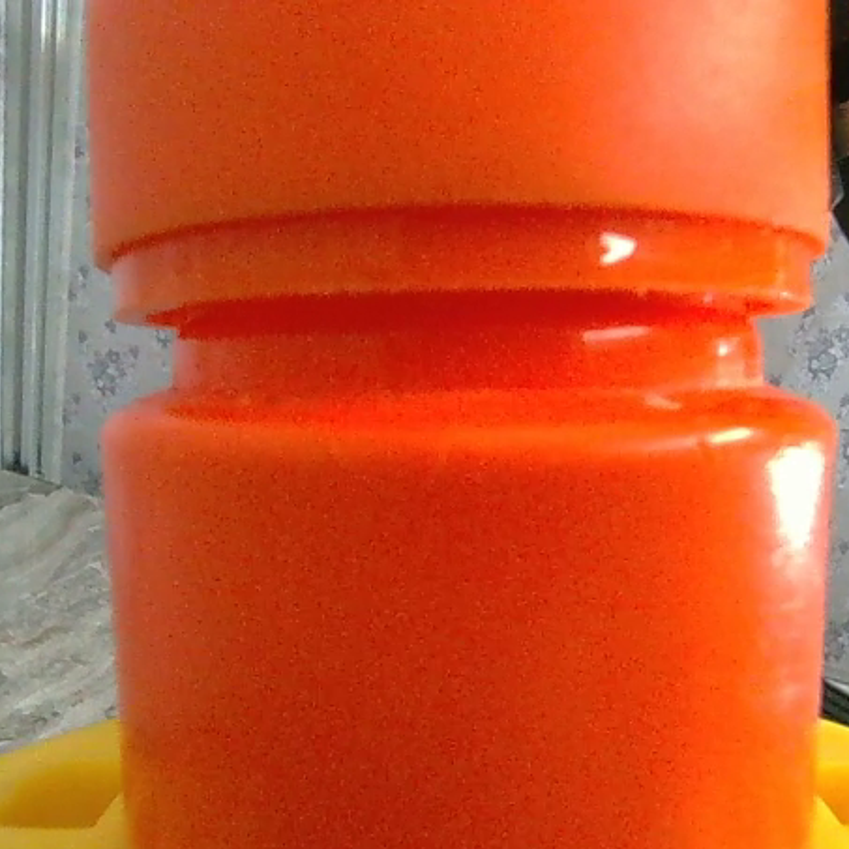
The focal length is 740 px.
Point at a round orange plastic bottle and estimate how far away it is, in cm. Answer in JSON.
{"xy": [469, 565], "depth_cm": 4.6}
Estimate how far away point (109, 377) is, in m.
0.721
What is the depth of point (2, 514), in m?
0.624
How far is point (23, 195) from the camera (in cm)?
64.6
